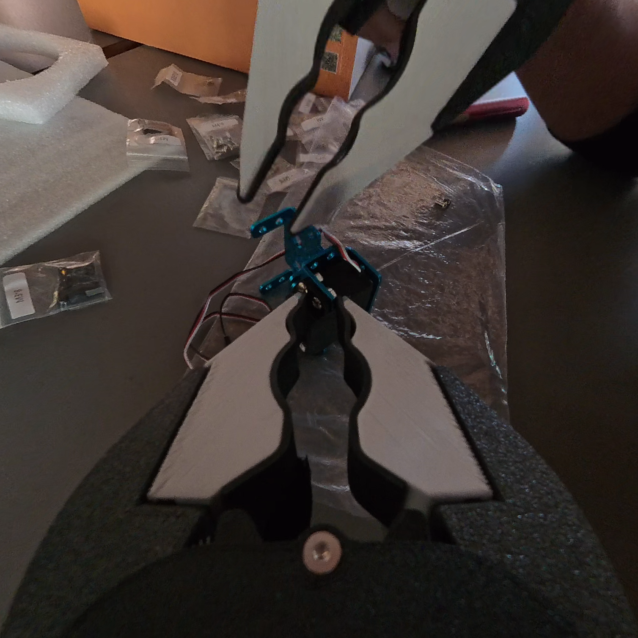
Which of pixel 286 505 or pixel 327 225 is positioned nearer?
pixel 286 505

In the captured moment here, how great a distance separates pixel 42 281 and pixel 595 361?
0.341m

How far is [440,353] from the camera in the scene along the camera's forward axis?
8.10 inches

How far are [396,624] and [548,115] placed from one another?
38.5 centimetres

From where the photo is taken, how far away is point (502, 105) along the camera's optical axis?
1.200 ft

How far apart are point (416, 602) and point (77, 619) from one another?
0.047 metres

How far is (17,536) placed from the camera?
13.5 cm

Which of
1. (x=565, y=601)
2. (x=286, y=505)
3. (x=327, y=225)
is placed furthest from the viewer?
(x=327, y=225)

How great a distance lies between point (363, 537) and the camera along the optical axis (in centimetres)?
14.8

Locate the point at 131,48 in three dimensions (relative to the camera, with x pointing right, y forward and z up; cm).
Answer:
(-19.1, 36.6, 27.6)

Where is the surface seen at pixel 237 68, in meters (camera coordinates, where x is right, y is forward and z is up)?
(-0.083, 0.361, 0.256)

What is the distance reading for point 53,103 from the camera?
275 millimetres

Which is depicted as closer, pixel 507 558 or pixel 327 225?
pixel 507 558

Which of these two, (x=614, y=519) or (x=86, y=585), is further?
(x=614, y=519)

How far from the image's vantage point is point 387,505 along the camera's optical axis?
7.0 cm

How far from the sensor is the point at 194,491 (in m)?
0.063

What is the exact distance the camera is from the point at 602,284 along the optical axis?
0.258 meters

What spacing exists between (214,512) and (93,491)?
23 mm

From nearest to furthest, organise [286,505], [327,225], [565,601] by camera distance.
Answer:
[565,601]
[286,505]
[327,225]

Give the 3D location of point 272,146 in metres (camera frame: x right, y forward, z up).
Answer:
(-0.016, 0.124, 0.061)

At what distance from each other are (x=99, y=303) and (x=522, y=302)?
27.2 centimetres

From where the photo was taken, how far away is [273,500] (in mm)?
71

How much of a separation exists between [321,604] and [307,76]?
0.139 m
